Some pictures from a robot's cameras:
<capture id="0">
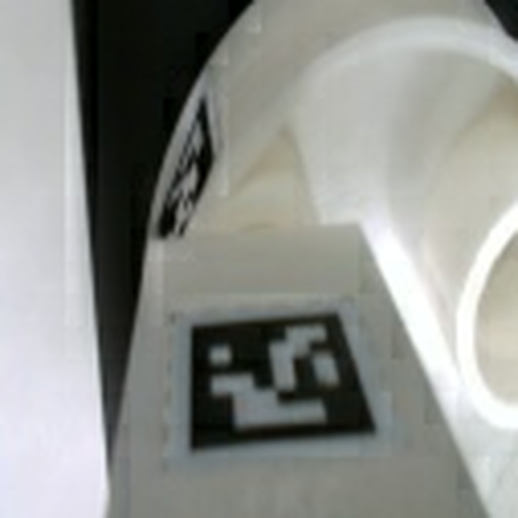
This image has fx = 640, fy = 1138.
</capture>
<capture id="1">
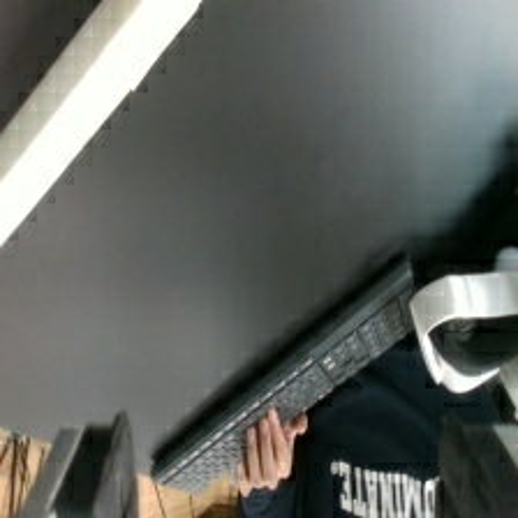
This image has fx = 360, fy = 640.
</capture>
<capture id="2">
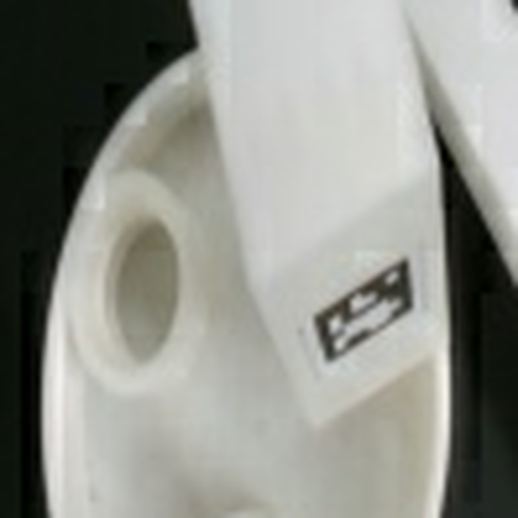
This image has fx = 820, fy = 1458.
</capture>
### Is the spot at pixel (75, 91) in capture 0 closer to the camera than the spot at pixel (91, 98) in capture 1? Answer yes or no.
yes

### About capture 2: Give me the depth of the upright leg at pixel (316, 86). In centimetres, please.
14.2

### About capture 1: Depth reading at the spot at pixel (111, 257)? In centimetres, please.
33.9

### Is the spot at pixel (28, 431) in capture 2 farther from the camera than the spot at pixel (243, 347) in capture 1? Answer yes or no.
no

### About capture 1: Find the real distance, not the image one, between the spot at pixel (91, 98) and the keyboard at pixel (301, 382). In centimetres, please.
40.4

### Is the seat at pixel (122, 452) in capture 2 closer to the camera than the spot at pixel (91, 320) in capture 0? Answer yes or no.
no

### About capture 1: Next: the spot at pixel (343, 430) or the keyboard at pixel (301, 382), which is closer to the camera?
keyboard at pixel (301, 382)

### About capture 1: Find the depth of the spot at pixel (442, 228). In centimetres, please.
47.3

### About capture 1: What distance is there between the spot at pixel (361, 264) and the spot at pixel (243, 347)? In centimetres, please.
16.7

